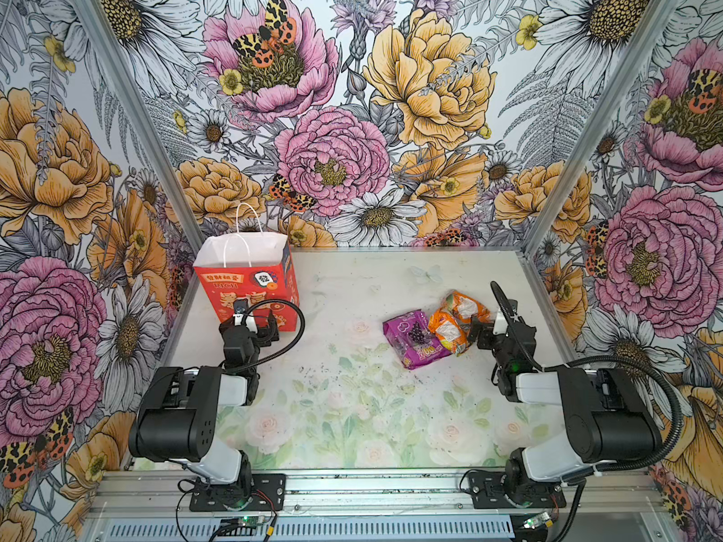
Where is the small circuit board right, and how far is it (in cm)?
(532, 522), 72.5 cm
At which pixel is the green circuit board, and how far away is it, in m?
(245, 521), 0.720 m
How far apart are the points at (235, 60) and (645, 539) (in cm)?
138.8
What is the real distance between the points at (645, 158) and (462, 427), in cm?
76.1
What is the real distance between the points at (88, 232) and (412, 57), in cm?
83.3
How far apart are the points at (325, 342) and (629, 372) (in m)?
0.776
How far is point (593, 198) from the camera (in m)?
0.956
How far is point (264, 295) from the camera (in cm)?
89.1
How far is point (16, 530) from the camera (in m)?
0.579
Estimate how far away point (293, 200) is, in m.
1.118
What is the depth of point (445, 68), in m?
0.837
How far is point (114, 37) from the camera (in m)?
0.769
